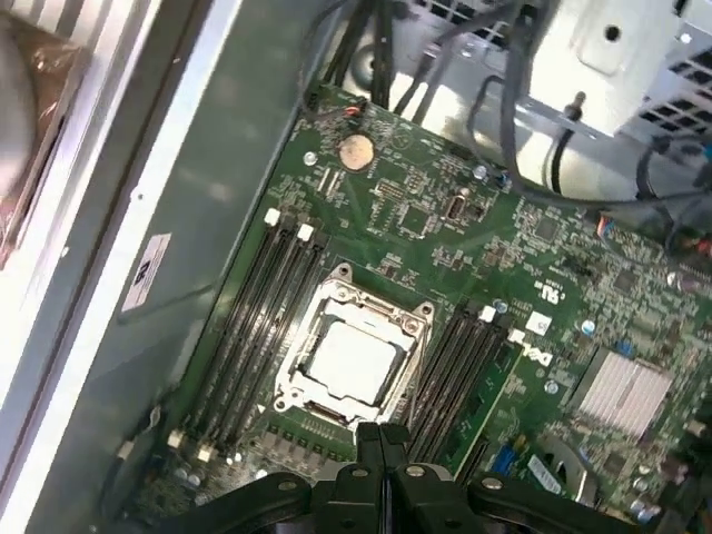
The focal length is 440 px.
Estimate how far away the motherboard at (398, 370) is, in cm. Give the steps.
True size ≈ 31.1 cm
Edges: (221, 294), (663, 486)
Size in the image = √((663 − 221)² + (486 − 294)²) = 482 px
Depth = focal length × true size / size in the image = 440 × 31.1 / 482 = 28.4 cm
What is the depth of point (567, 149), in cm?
27.5
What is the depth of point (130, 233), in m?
0.120
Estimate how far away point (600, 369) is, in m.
0.265
